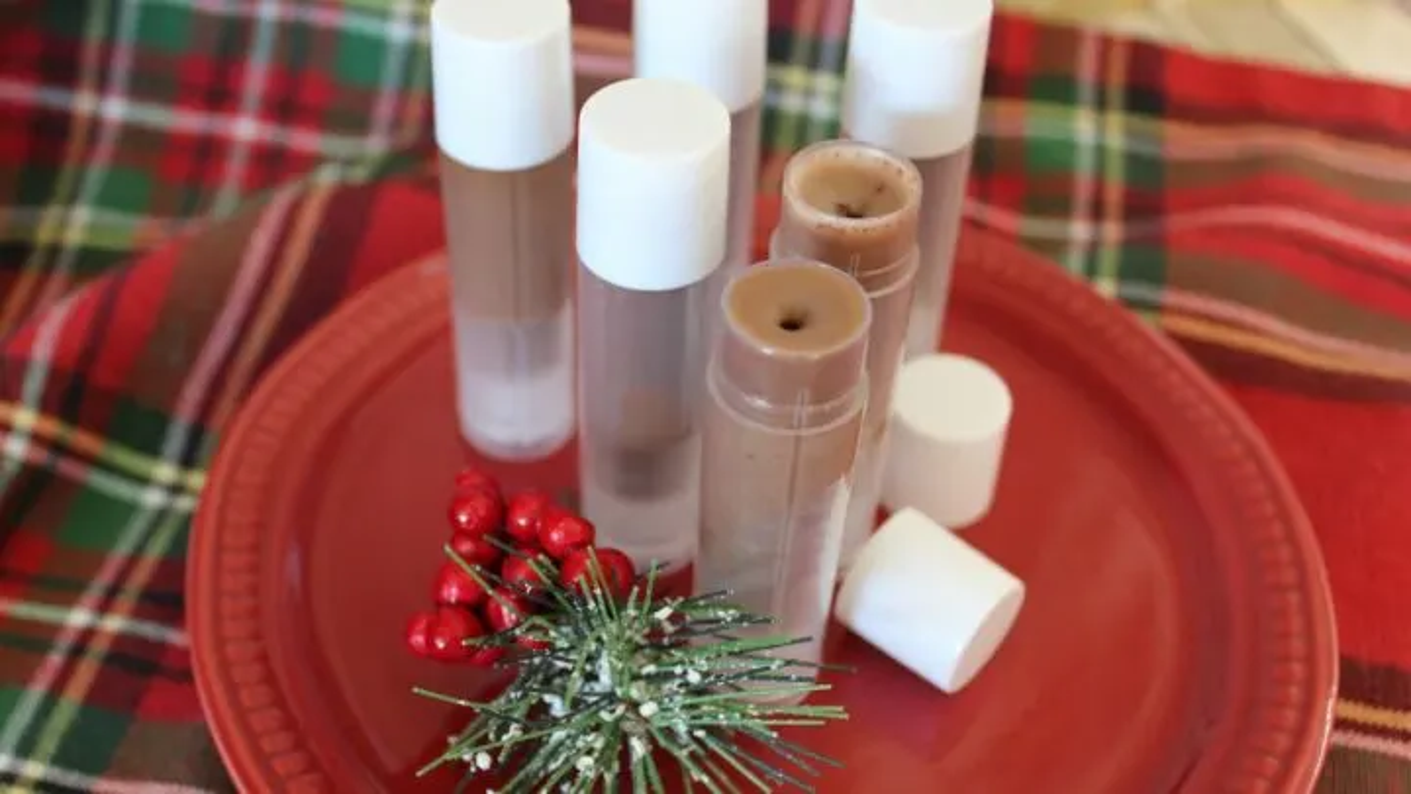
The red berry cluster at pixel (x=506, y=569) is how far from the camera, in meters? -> Approximately 0.309 m.
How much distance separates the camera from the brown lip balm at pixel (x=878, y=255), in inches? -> Approximately 11.7 in.
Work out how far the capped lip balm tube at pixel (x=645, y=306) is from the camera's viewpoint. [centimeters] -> Approximately 30.1 cm.
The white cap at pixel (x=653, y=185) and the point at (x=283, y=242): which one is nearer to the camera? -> The white cap at pixel (x=653, y=185).
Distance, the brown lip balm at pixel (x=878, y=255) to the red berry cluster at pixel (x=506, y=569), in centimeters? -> Approximately 6.0 cm.
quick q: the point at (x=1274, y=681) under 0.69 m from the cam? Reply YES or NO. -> YES.
